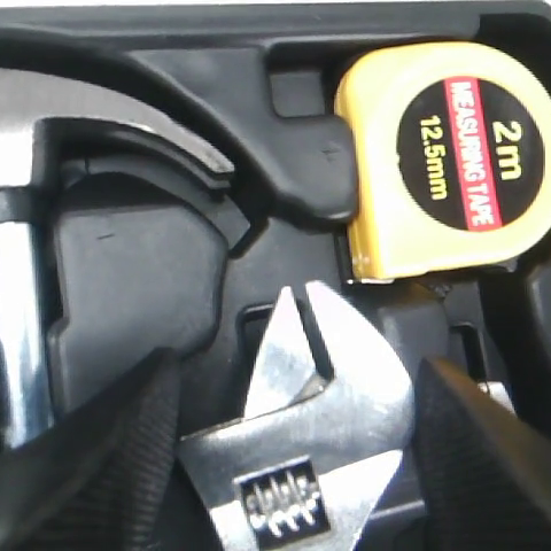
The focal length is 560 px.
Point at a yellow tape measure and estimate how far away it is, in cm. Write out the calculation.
Pixel: (458, 160)
Endpoints: (442, 43), (465, 265)
Size in the image = sqrt((465 - 442)**2 + (265 - 43)**2) = 223 px
Real size ~ 5.7 cm
Distance from the camera = focal length * real size / size in the image = 560 * 5.7 / 223 = 14.3 cm
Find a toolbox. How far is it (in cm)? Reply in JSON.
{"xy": [124, 276], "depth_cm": 12.6}
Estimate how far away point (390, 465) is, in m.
0.075
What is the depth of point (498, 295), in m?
0.153
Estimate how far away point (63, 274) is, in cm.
12.3
